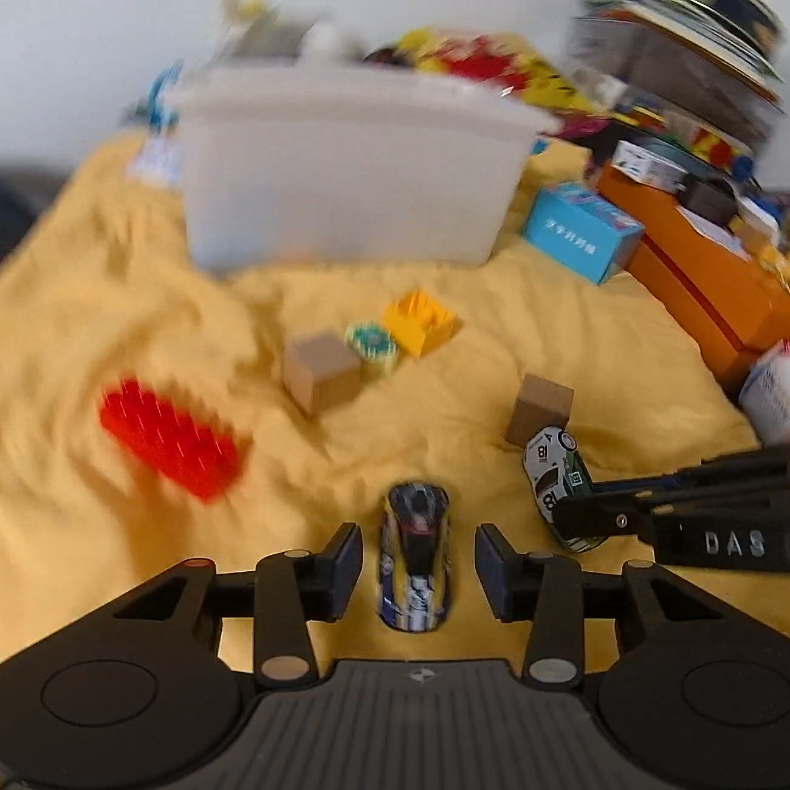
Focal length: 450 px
* **the yellow toy car grasp width:** 2.8 cm.
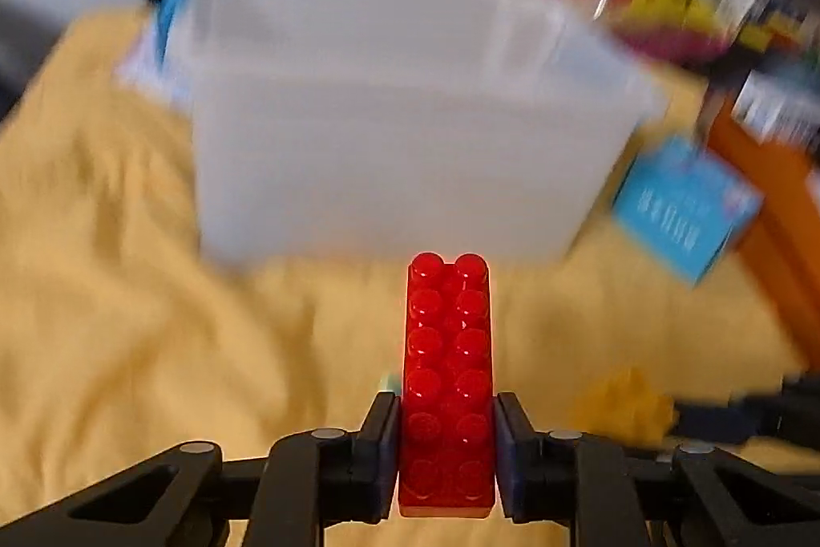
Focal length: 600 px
* **the long red brick grasp width:** 2.2 cm.
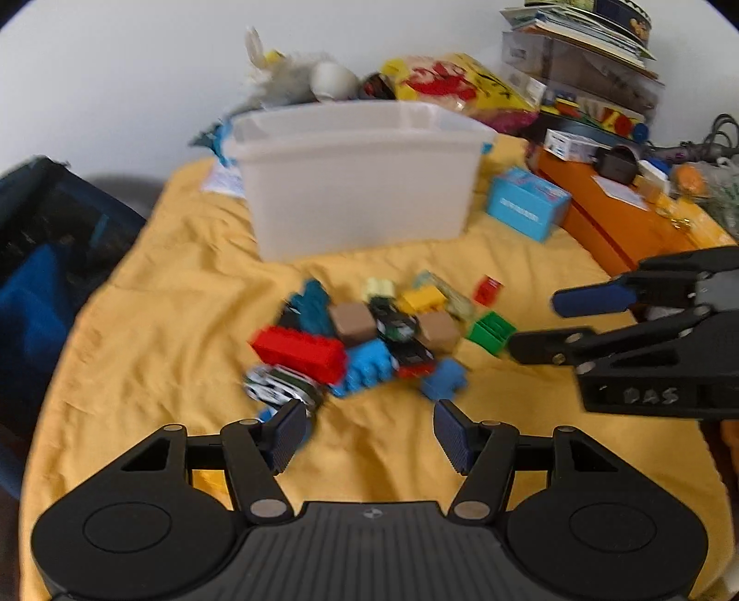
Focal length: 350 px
* **the red brick grasp width:** 2.8 cm.
